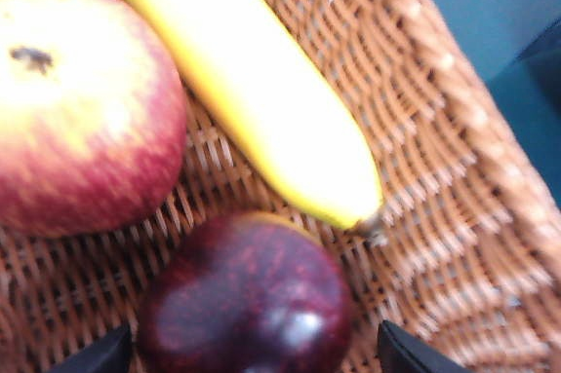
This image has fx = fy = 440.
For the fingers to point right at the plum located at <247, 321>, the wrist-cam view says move up.
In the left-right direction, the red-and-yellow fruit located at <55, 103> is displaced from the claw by 5 centimeters left.
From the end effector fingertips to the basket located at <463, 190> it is 8 centimeters.
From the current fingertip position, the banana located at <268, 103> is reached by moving 0 centimeters right, 6 centimeters up and 4 centimeters forward.
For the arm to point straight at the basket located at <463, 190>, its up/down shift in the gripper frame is 3 centimeters up.
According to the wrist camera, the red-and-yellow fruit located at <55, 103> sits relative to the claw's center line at 6 centimeters up.
